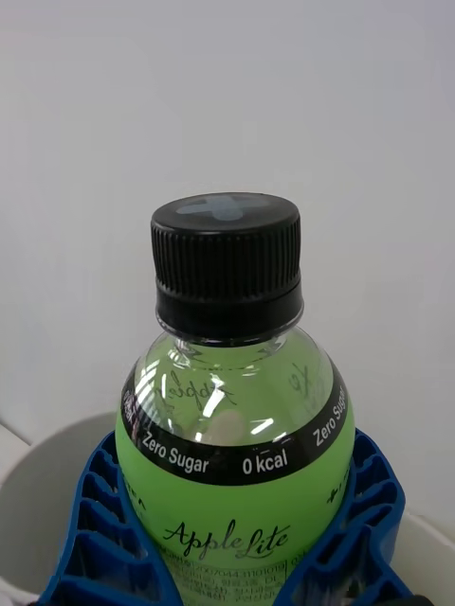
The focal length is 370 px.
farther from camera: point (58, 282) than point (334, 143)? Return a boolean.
True
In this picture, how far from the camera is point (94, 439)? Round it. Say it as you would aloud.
Forty-three centimetres.
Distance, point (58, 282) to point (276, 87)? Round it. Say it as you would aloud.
Thirty-eight centimetres.
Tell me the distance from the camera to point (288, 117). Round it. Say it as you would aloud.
Twenty-six centimetres.
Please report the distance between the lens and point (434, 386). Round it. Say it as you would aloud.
Twenty-five centimetres.
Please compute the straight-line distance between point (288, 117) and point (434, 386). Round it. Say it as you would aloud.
Twenty-one centimetres.
